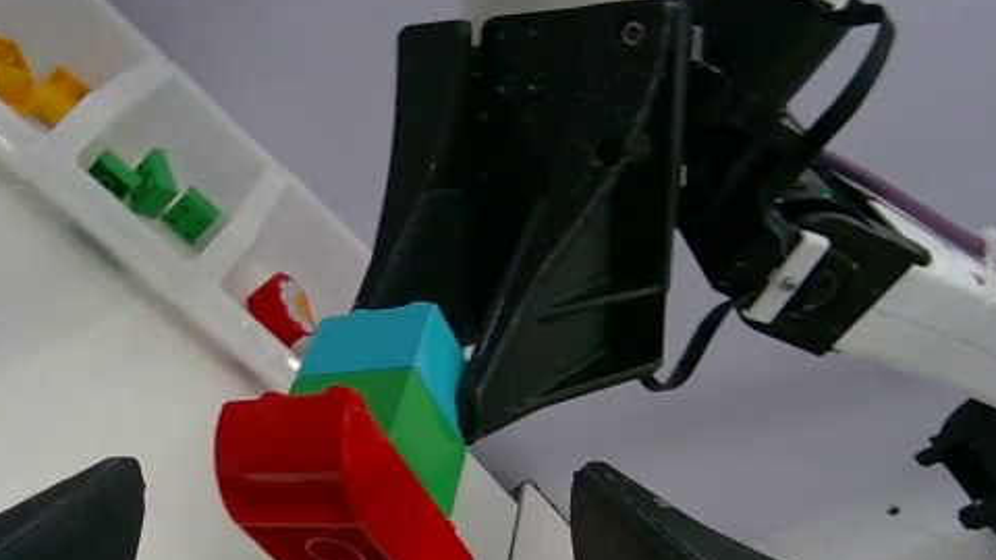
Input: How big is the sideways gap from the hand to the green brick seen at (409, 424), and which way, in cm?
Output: right by 1.1 cm
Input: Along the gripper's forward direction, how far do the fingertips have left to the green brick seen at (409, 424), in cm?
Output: 1.6 cm
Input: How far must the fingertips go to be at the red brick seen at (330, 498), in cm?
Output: 0.6 cm
